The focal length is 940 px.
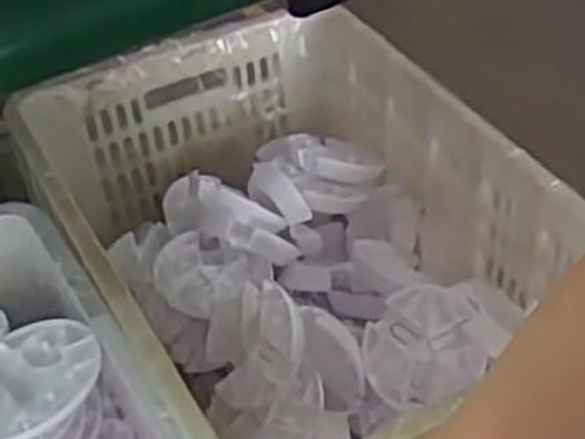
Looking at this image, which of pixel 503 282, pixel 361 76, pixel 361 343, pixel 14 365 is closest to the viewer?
pixel 14 365

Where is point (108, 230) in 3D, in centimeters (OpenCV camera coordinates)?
(-19.7, 1.2, 104.3)

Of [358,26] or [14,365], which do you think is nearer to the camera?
[14,365]

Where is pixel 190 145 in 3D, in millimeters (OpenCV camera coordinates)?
(-108, -80, 1029)

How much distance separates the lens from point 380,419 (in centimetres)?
83.2

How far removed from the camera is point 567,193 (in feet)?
2.49

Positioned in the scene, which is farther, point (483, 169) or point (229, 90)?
point (229, 90)

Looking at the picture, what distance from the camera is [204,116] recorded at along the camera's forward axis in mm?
1016

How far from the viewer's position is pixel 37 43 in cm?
64.9

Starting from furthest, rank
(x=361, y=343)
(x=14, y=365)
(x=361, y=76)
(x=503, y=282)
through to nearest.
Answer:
(x=361, y=76)
(x=503, y=282)
(x=361, y=343)
(x=14, y=365)

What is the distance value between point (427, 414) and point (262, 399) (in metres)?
0.19

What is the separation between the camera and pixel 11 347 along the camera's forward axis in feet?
2.35

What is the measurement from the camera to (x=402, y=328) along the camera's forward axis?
78.9 cm

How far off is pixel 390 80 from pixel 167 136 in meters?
0.24

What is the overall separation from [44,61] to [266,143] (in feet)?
1.41

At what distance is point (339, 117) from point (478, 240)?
0.23 metres

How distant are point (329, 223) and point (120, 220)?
228 mm

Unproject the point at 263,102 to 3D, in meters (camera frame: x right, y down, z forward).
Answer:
(-0.031, -0.127, 1.031)

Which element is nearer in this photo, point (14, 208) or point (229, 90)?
point (14, 208)

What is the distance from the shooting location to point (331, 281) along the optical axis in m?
0.89

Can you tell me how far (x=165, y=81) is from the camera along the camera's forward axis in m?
0.97

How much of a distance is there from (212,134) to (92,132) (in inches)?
5.27

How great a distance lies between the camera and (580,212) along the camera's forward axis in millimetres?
756
